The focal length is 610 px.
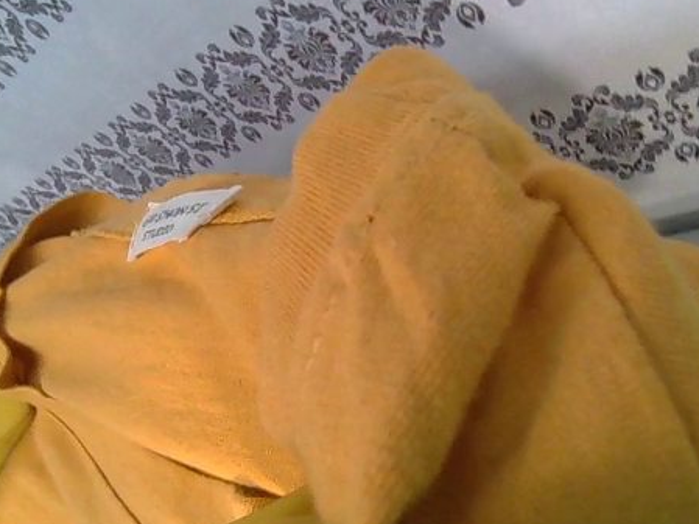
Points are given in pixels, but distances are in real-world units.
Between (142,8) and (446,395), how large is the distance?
0.356 metres

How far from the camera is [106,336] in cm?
15.8

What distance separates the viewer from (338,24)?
1.083ft

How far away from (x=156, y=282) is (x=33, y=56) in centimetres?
34.5

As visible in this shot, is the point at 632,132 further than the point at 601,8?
Yes

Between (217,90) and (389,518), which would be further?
(217,90)

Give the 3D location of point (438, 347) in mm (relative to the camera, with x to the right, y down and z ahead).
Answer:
(10, 10, 69)

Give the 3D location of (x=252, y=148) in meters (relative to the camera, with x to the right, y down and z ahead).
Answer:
(-0.068, -0.080, 0.437)

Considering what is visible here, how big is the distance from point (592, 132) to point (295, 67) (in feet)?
0.575

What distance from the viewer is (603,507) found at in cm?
6.4

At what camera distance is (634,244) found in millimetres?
71

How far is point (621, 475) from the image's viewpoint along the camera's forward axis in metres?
0.064

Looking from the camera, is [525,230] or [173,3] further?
[173,3]

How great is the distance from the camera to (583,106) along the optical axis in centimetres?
33.0

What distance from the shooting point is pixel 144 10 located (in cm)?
35.9

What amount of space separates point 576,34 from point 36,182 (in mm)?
472

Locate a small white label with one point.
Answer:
(182, 218)

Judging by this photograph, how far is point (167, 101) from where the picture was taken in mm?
420
